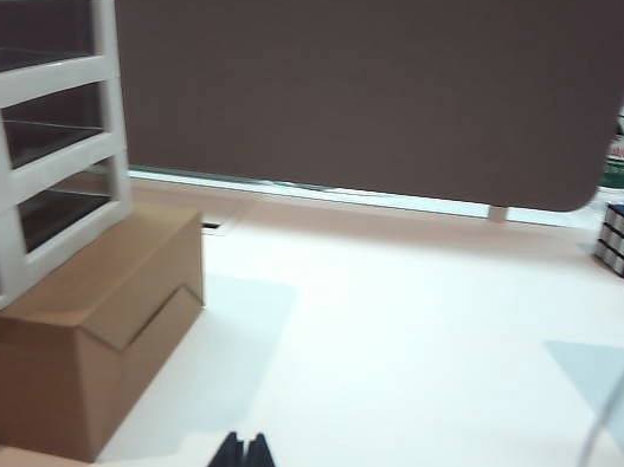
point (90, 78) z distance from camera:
0.339 m
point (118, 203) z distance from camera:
0.386 m
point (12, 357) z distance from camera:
0.277 m
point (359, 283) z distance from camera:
0.517 m
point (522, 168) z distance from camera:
0.652 m
